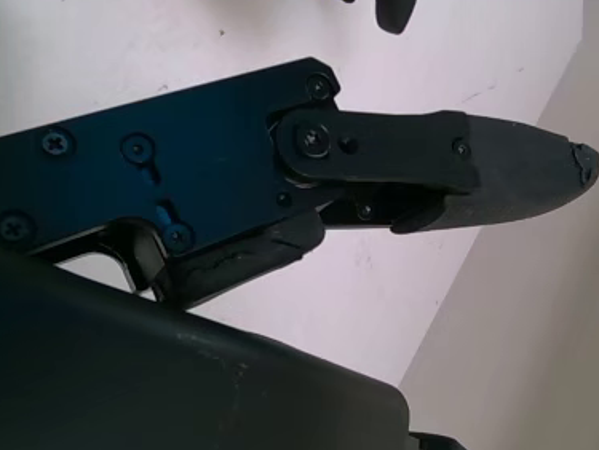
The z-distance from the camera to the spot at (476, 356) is 102.5 cm.
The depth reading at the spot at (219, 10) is 33.6 cm.
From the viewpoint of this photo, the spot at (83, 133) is 8.0 cm away.
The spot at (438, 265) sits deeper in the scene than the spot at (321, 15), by 30.2 cm.
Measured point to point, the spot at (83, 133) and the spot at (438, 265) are 65.8 cm apart.
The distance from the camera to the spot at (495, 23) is 65.5 cm.
